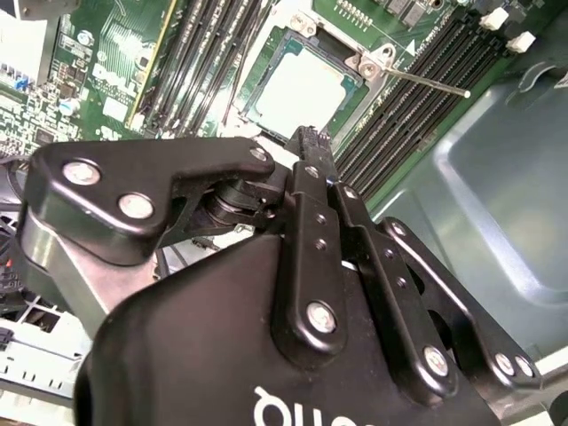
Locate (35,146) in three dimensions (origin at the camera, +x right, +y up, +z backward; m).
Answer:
(-0.171, 0.045, -0.240)

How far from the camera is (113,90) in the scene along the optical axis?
21.6 cm

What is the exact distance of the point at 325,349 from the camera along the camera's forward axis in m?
0.063

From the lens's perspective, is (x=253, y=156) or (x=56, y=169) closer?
(x=56, y=169)

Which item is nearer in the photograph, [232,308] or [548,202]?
[232,308]

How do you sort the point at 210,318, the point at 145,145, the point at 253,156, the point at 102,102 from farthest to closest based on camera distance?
the point at 102,102 > the point at 253,156 > the point at 145,145 > the point at 210,318

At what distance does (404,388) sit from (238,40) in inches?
7.39

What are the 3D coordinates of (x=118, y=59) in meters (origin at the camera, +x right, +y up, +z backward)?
(-0.096, 0.090, -0.205)

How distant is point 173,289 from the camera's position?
65mm

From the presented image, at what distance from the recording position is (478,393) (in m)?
0.081

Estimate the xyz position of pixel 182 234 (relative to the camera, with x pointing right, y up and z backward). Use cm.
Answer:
(-2.9, -0.7, -10.4)

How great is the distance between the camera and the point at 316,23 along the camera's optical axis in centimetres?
18.7

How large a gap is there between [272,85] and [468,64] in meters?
0.112

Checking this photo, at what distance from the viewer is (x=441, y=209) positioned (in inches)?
7.92

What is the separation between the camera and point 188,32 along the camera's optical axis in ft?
0.625

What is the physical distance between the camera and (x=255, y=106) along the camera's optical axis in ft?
0.700

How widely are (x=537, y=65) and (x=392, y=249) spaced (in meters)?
0.155

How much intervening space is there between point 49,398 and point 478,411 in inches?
12.72

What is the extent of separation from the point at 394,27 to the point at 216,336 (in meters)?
0.193

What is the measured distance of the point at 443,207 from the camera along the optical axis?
200 mm

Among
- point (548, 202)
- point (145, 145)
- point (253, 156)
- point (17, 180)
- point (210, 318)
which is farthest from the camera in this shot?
point (17, 180)

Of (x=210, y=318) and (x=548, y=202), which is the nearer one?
(x=210, y=318)
